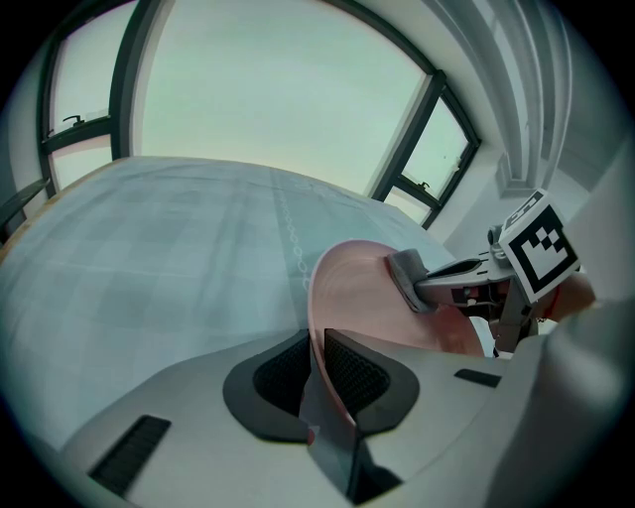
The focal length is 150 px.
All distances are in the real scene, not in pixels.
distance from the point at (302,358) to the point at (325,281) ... 8 cm
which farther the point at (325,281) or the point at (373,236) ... The point at (373,236)
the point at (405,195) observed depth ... 110 cm
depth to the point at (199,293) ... 11 cm
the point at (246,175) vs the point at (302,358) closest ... The point at (302,358)
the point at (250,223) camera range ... 20 cm
